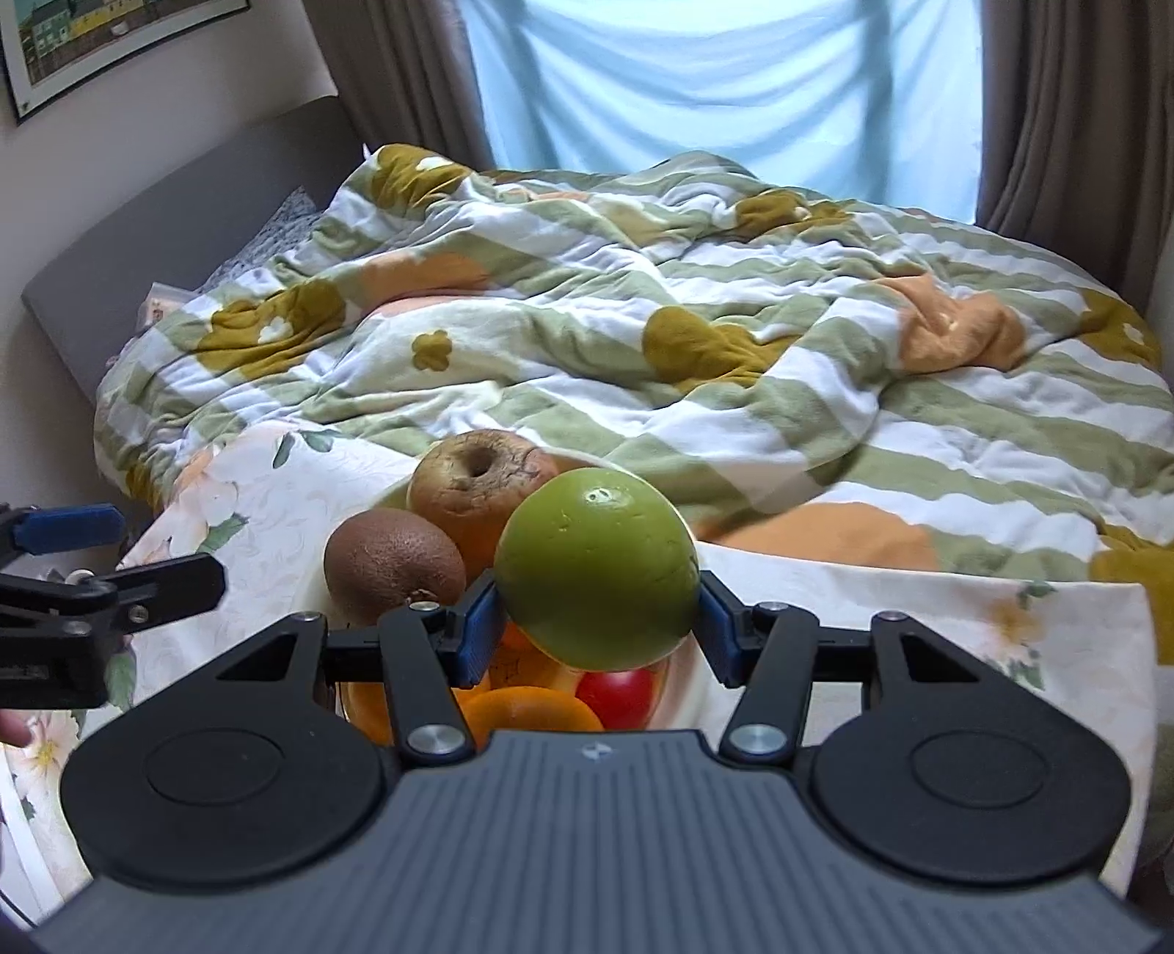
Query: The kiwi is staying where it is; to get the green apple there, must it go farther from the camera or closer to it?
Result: farther
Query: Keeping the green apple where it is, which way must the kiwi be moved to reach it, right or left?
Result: right
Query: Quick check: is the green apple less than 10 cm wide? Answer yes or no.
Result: yes
